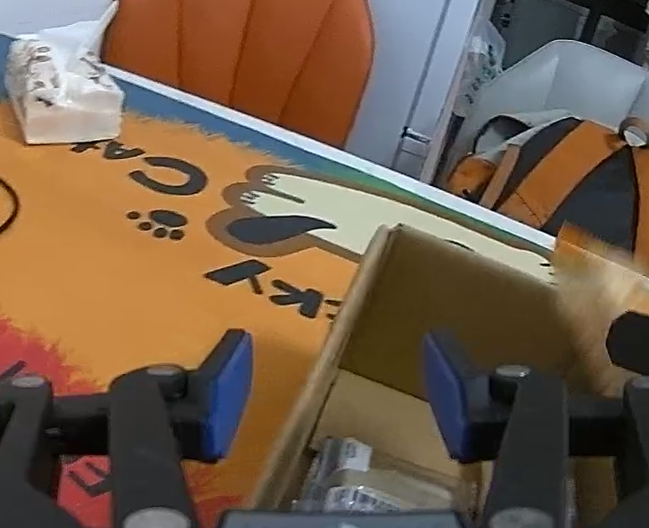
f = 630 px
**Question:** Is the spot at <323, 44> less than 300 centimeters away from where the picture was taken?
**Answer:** Yes

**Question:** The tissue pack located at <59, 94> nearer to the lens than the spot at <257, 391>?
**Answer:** No

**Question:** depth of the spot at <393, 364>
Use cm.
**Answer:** 34.8 centimeters

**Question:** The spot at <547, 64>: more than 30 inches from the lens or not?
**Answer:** Yes

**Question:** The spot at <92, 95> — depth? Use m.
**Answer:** 0.492 meters

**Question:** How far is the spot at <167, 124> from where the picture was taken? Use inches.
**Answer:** 23.4 inches

